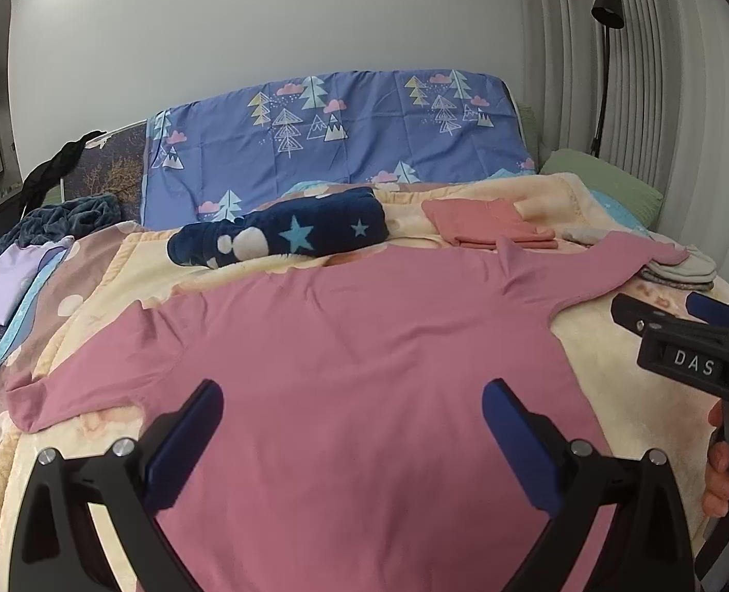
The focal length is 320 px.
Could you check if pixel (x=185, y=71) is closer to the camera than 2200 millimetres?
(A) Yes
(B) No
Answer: A
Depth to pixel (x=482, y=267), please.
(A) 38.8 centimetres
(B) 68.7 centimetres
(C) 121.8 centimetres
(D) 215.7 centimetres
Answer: A
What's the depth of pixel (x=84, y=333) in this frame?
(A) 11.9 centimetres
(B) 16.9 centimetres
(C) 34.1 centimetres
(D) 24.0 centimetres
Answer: C
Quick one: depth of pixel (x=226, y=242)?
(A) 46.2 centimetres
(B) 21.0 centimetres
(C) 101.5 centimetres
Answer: A
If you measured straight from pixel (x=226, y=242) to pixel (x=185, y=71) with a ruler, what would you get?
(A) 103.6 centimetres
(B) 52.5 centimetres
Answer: A
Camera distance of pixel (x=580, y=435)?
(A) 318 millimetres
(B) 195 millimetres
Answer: B
